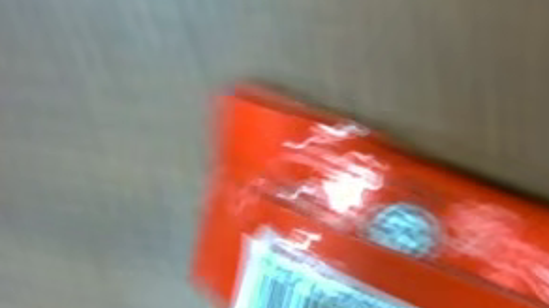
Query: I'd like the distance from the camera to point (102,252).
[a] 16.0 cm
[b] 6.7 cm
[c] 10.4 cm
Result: [c] 10.4 cm
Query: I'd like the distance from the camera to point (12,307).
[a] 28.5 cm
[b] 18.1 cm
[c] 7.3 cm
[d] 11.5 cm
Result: [d] 11.5 cm
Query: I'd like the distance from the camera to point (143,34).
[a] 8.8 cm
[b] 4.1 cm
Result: [a] 8.8 cm
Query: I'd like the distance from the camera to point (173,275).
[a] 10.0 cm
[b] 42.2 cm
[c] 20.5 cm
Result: [a] 10.0 cm
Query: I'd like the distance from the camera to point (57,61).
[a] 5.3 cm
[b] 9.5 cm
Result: [b] 9.5 cm
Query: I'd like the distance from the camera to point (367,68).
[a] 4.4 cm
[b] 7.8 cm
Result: [b] 7.8 cm
